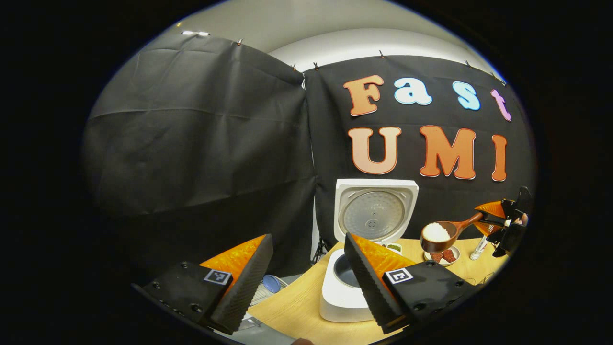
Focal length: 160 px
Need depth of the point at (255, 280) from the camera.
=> roughly 83 mm
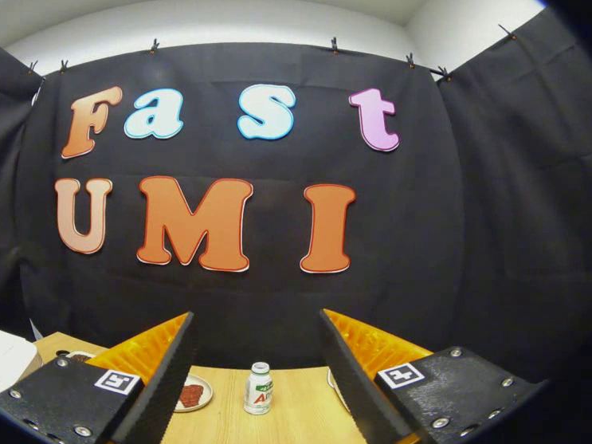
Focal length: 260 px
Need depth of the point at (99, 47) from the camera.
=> roughly 720 mm
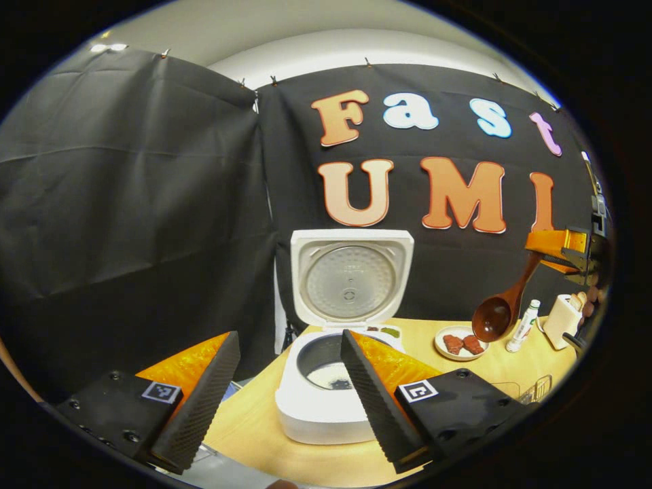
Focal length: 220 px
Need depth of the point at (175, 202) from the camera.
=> roughly 549 mm
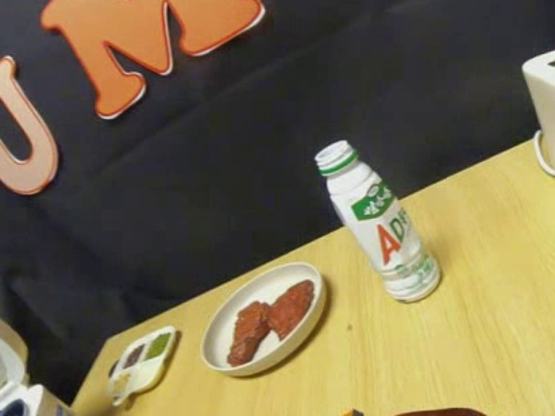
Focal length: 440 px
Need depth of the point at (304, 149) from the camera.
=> roughly 747 mm
